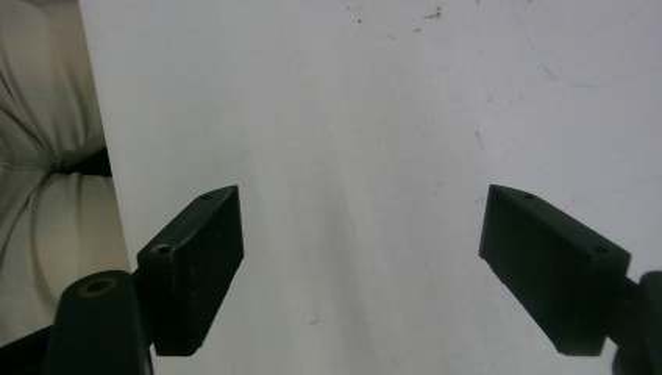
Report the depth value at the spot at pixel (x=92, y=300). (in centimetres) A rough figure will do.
6 cm, roughly.
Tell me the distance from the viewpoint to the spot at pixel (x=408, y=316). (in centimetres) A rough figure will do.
Roughly 20 cm.
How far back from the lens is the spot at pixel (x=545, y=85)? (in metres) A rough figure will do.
Roughly 0.23 m.
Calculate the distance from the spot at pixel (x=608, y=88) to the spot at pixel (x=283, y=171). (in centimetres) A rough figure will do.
23 cm or so.
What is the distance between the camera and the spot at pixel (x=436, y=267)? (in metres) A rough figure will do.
Estimated at 0.21 m.
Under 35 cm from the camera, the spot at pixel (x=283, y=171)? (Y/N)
Y.
